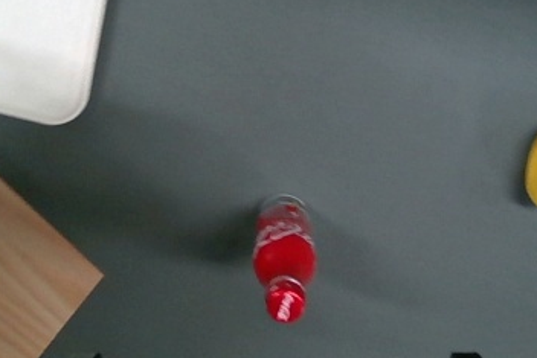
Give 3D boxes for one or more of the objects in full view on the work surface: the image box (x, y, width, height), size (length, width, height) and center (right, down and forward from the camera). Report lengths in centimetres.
red soda bottle: [253, 195, 64, 128], [4.6, 4.4, 18.9], [1.4, 5.4, 50.6] cm

